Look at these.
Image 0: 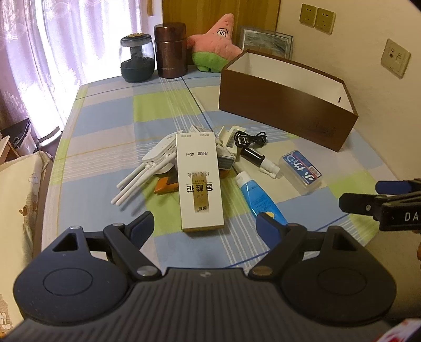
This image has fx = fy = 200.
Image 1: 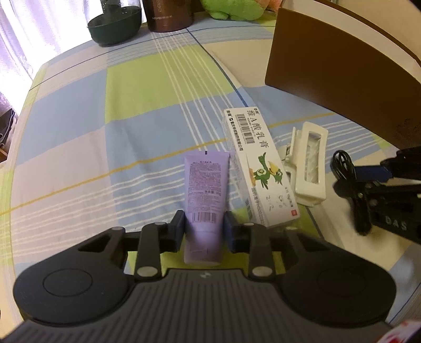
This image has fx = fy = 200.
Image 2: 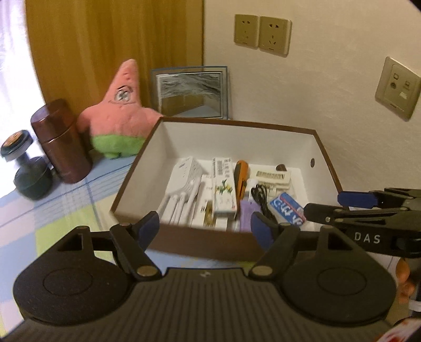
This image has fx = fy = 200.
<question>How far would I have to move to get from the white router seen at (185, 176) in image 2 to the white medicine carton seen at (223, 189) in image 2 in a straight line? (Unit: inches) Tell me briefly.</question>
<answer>Just about 3.2 in.</answer>
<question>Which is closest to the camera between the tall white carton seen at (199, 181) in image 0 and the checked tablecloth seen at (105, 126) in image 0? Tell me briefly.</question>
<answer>the tall white carton</answer>
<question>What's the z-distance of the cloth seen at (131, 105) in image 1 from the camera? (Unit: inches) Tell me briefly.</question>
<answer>Approximately 9.2 in.</answer>
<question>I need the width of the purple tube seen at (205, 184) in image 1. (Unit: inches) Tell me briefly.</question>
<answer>roughly 1.3 in</answer>
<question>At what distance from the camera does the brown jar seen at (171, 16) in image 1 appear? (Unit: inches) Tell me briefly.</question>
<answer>Roughly 12.2 in from the viewpoint.</answer>
